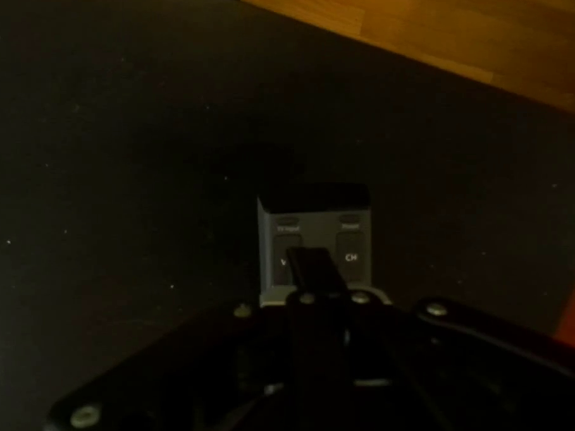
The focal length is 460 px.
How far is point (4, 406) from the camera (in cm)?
21.7
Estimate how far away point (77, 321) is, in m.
0.211
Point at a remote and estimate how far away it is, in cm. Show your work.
Pixel: (321, 227)
Endpoints: (258, 245), (370, 241)
Apparent size = √((370 − 258)² + (245 − 241)²) = 112 px
True size ≈ 4.7 cm
Distance = focal length × true size / apparent size = 460 × 4.7 / 112 = 19.3 cm
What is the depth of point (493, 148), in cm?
20.6
